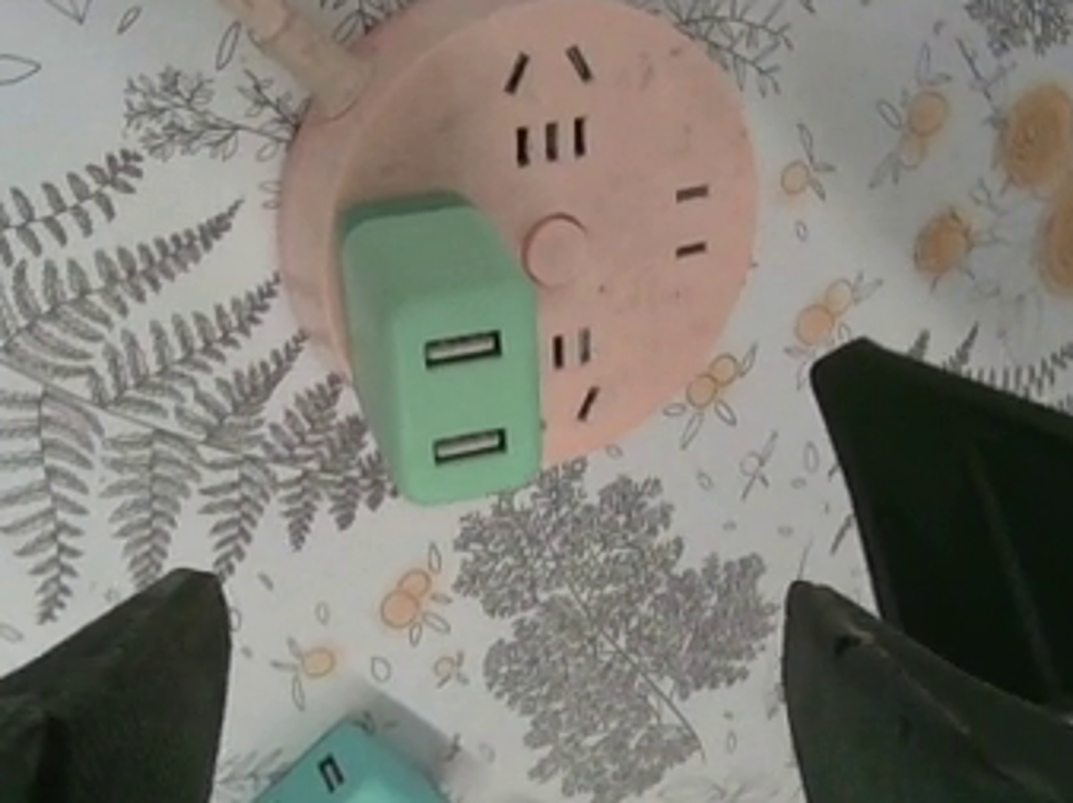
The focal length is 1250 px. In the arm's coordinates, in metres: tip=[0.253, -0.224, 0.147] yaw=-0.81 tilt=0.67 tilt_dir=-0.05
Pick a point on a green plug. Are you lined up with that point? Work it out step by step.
Green plug: pixel (439, 299)
Spot straight below the gripper: (176, 289)
Offset right in the picture ≈ 0.019 m
Offset up in the picture ≈ 0.017 m
Picture right, in the arm's axes = (cos(yaw), sin(yaw)) = (cos(-0.81), sin(-0.81)) = (0.689, -0.724)
Picture up, in the arm's axes = (-sin(yaw), cos(yaw)) = (0.724, 0.689)
Move = offset right × picture right + offset up × picture up = 0.019 × (0.689, -0.724) + 0.017 × (0.724, 0.689) = (0.025, -0.002) m
New position = tip + move = (0.253, -0.224) + (0.025, -0.002) = (0.278, -0.226) m
Length of the move = √(0.025² + (-0.002)²) = 0.025 m
Lined up (within 0.02 m)? 0.025 ≥ 0.02, so no
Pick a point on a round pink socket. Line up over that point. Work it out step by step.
Round pink socket: pixel (566, 112)
Spot straight below the gripper: (176, 289)
Offset right in the picture ≈ 0.071 m
Offset up in the picture ≈ 0.034 m
Picture right, in the arm's axes = (cos(yaw), sin(yaw)) = (cos(-0.81), sin(-0.81)) = (0.689, -0.724)
Picture up, in the arm's axes = (-sin(yaw), cos(yaw)) = (0.724, 0.689)
Move = offset right × picture right + offset up × picture up = 0.071 × (0.689, -0.724) + 0.034 × (0.724, 0.689) = (0.074, -0.028) m
New position = tip + move = (0.253, -0.224) + (0.074, -0.028) = (0.327, -0.252) m
Length of the move = √(0.074² + (-0.028)²) = 0.079 m
Lined up to begin with (within 0.02 m)? 0.079 ≥ 0.02, so no
